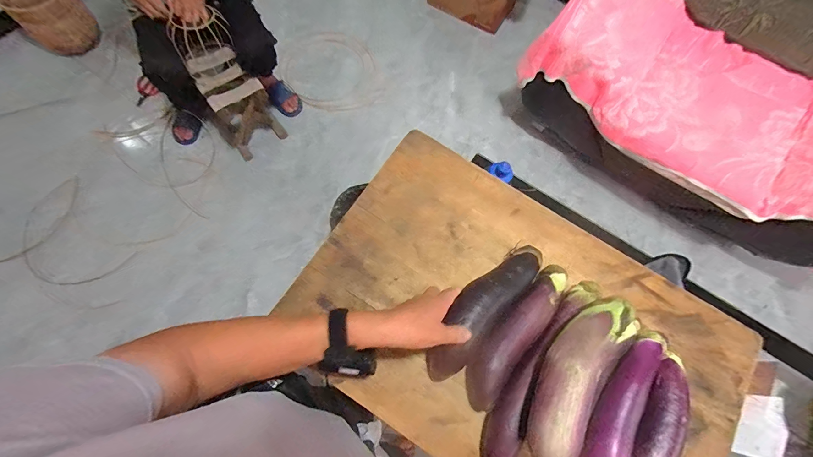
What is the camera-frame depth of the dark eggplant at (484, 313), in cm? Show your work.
Opposite edges: (533, 246), (428, 376)
Actual size across the line of sight ~ 24.9 cm
Apparent size = sqrt((533 - 428)**2 + (376 - 246)**2) = 167 px
Focal length ~ 350 px
Depth = focal length * actual size / apparent size = 350 * 24.9 / 167 = 52.2 cm
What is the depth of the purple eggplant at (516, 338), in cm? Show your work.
Opposite edges: (560, 267), (468, 402)
Actual size across the line of sight ~ 24.2 cm
Apparent size = sqrt((560 - 468)**2 + (402 - 267)**2) = 163 px
Depth = focal length * actual size / apparent size = 350 * 24.2 / 163 = 52.0 cm
